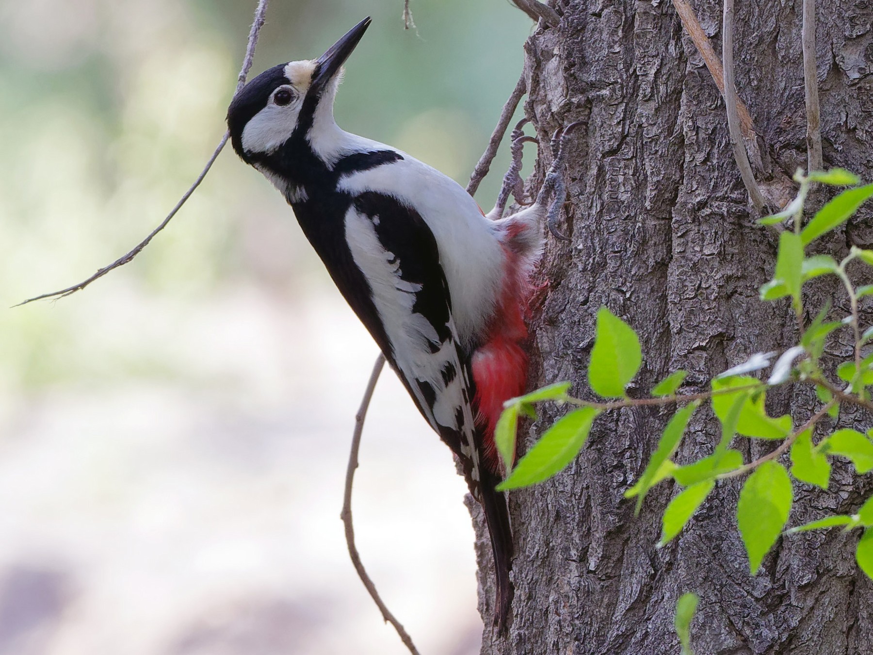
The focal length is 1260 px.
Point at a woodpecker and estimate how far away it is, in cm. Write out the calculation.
Pixel: (406, 262)
Endpoints: (292, 61), (506, 615)
Apparent size = sqrt((506 - 292)^2 + (615 - 61)^2) = 594 px
True size: about 21.5 cm
Depth = focal length * true size / apparent size = 1260 * 21.5 / 594 = 45.6 cm
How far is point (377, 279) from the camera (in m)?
0.46
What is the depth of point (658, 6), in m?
0.37
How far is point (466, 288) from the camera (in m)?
0.46
